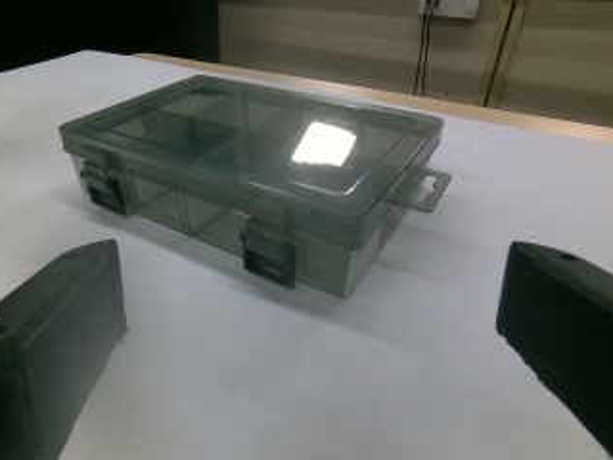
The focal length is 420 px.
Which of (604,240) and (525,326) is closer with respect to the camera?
(525,326)

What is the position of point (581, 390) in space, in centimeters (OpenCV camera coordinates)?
(4.5, 2.6, 7.2)

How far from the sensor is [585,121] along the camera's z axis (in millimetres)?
1327

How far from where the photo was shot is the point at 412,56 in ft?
4.652

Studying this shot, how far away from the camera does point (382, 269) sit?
0.699ft

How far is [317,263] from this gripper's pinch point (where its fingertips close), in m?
0.075

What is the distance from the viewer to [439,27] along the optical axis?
1.345m

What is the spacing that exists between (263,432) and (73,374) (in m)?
0.089

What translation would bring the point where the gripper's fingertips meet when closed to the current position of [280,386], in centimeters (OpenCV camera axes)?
(-0.9, 5.3, 4.4)

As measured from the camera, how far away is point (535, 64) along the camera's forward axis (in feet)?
4.277

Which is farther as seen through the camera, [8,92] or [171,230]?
[8,92]

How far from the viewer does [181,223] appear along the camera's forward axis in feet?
0.737

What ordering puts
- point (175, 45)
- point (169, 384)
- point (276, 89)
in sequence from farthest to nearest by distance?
point (175, 45) → point (276, 89) → point (169, 384)

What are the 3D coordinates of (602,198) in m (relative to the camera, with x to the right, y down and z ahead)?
(0.185, -0.020, 0.277)

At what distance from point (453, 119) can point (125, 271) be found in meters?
0.311

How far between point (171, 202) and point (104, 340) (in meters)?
0.143

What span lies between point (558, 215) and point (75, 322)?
0.880ft

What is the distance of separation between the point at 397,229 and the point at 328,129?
0.074 m

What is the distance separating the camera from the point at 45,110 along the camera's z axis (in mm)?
388

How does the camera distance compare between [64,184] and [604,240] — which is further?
[64,184]

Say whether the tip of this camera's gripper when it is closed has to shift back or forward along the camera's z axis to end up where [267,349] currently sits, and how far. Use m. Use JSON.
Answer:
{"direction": "forward", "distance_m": 0.058}

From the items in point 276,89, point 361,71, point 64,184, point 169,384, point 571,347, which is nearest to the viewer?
point 571,347

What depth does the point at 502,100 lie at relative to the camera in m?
1.392

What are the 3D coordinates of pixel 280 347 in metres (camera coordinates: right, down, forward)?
(-0.011, 0.048, 0.171)

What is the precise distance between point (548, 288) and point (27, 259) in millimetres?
233

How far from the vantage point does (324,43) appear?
1.514 metres

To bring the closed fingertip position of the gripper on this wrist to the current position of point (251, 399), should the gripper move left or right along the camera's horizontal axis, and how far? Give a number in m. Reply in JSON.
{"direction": "left", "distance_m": 0.019}
